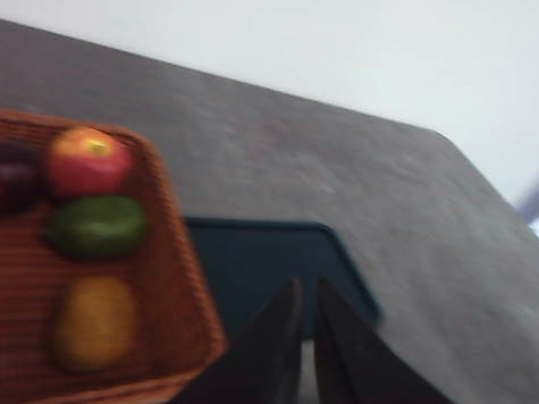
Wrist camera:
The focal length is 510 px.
the green fruit at (103, 225) width estimate (mm) = 51
